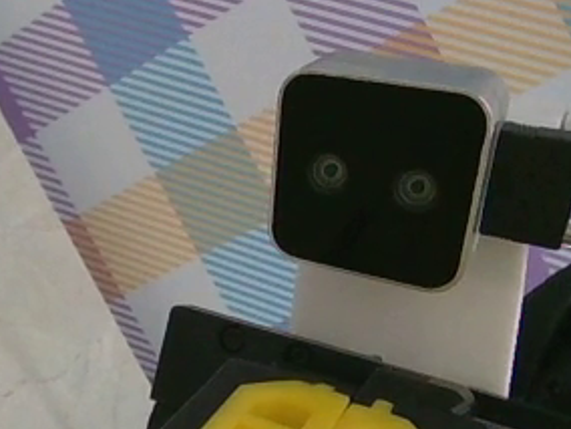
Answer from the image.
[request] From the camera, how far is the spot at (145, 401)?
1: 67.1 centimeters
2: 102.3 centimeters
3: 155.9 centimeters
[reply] 1: 67.1 centimeters
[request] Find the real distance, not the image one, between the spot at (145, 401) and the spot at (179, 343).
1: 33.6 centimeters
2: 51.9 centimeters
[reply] 2: 51.9 centimeters
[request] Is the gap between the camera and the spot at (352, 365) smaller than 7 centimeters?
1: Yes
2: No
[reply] 2: No
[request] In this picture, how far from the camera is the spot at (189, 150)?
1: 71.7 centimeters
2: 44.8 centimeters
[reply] 1: 71.7 centimeters
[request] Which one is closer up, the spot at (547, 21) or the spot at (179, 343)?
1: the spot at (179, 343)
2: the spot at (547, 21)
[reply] 1: the spot at (179, 343)
